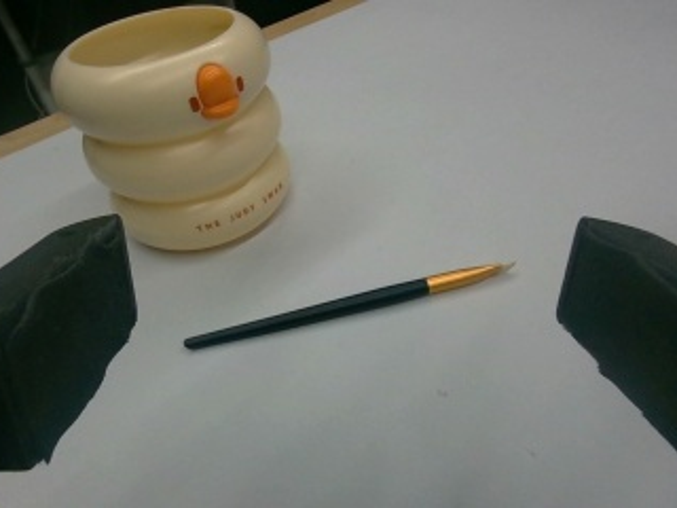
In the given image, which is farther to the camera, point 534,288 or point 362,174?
point 362,174

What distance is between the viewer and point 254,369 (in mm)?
188

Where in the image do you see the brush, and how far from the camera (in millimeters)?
[348, 305], 203 millimeters

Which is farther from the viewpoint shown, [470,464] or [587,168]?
[587,168]

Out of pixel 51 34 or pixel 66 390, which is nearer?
pixel 66 390

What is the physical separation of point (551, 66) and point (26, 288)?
0.404 m

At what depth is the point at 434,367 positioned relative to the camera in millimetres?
182

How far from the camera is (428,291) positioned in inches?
8.12

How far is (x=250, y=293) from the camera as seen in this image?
0.712 ft

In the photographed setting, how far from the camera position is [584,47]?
1.284 feet

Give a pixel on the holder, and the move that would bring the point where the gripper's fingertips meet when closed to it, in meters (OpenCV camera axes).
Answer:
(174, 128), offset (-0.074, -0.055, 0.079)

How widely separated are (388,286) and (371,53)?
0.294 m

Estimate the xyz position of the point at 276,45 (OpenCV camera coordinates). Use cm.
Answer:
(-6.4, -21.4, 46.7)

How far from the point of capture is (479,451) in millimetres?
157

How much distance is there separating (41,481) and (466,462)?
5.95 inches

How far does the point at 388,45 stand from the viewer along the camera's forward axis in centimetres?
43.8

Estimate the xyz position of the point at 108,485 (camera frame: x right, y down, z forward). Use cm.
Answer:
(-8.1, 8.2, 15.7)

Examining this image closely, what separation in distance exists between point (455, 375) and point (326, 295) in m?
0.067

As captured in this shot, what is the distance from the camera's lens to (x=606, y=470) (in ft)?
0.492
